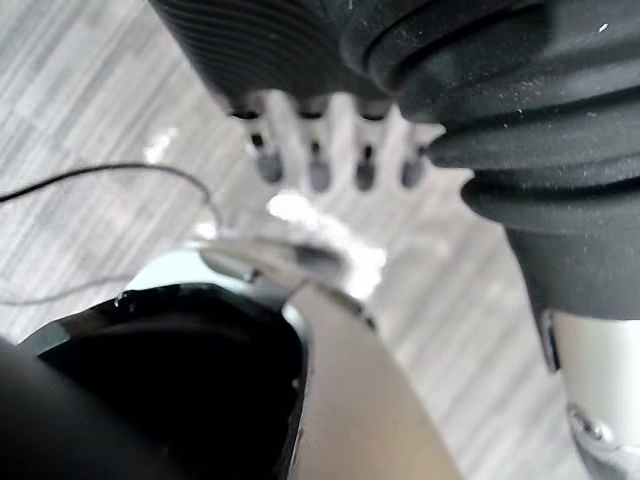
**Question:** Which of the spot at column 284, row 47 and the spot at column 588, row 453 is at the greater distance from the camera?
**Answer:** spot at column 588, row 453

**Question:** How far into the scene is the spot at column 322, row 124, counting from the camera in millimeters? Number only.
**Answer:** 161

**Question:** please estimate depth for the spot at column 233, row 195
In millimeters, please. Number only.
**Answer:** 561

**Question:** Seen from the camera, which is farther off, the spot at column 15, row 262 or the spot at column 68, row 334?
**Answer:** spot at column 15, row 262

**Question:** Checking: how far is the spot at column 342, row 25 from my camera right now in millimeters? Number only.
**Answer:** 67

